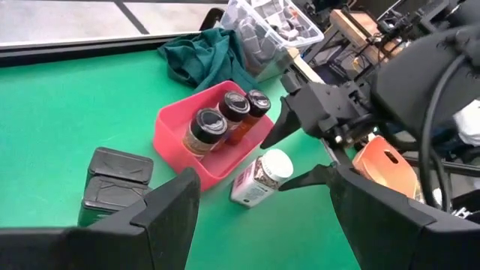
width of the white-capped jar in scene (mm): 51
front-most of the white-capped jar, the pink tray: white-capped jar
